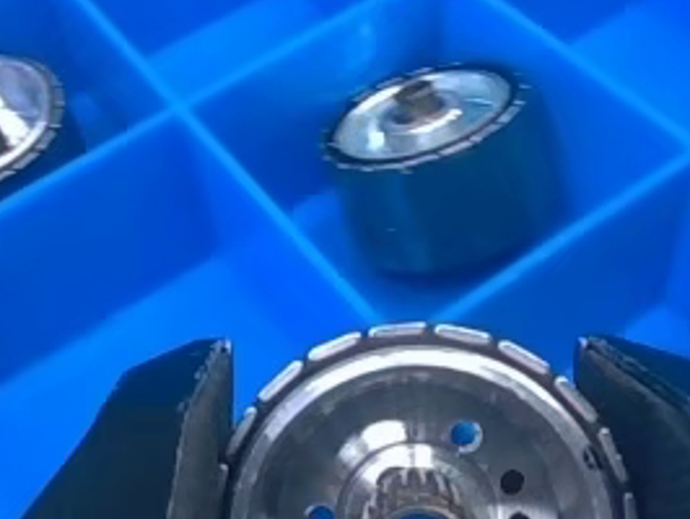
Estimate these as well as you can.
(1) Which of point (50,48) and point (201,112) is the camera farther from? Answer in a sentence.
Solution: Point (50,48) is deeper.
(2) Could you figure out which of point (530,419) and point (675,1) is farther away? Tell me briefly.
Solution: Point (675,1).
(3) More than 200 millimetres between the camera and point (79,232)? Answer yes or no.
Solution: no
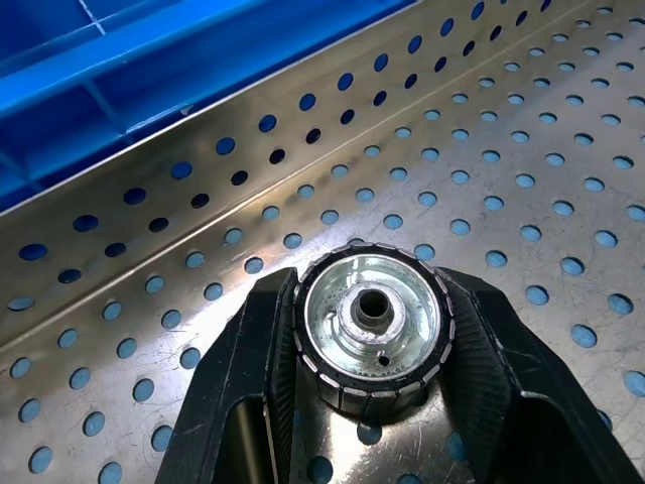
(4) Which of point (39,257) and the metal roller at (372,327) is the camera farther from? Answer in a sentence.
Solution: Point (39,257) is deeper.
(5) Could you figure out which of point (556,381) and point (181,237) is farther away? Tell me briefly.
Solution: Point (181,237).
(6) More than 400 millimetres between the camera and point (533,45)? Answer yes or no.
Solution: no
